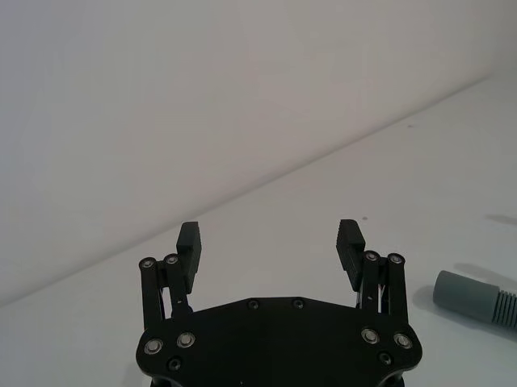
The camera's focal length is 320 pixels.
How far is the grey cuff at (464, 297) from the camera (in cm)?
22.9
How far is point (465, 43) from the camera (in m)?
0.553
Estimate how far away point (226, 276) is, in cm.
30.5
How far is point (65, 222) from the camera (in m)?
0.343
